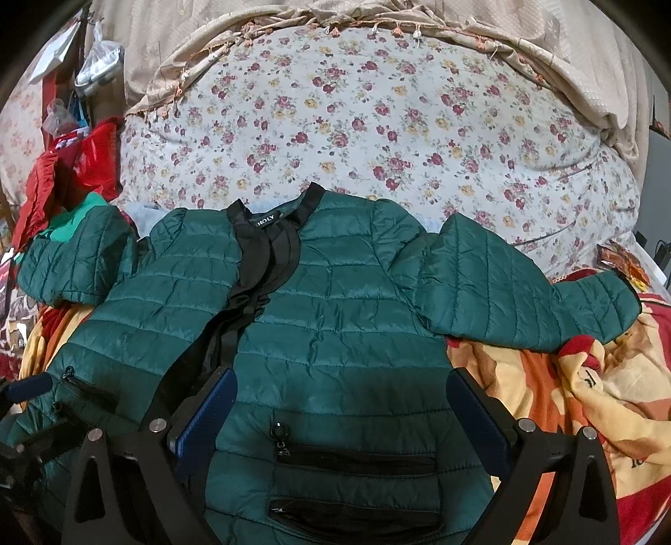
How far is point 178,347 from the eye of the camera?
218 mm

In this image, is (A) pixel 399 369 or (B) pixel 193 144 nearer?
(A) pixel 399 369

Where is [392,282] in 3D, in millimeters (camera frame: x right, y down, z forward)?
(65, -17, 306)

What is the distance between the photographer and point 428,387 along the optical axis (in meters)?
0.195

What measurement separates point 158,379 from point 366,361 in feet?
0.635

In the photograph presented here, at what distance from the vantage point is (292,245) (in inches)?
13.87

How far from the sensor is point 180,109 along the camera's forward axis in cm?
44.3

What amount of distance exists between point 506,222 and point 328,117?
0.395 meters

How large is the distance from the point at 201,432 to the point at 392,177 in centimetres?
46.0

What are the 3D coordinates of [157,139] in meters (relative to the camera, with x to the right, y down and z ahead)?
(-0.507, -0.441, 0.490)

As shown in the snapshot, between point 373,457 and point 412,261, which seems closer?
point 373,457

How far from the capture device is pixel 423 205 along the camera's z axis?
42.0cm

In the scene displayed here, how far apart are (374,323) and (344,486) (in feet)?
0.541

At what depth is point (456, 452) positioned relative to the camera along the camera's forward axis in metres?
0.148

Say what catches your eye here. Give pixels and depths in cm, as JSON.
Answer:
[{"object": "floral sheet", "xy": [377, 125], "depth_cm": 40.3}]

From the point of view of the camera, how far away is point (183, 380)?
18.2 cm

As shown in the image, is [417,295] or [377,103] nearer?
[417,295]

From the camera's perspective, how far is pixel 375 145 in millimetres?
414
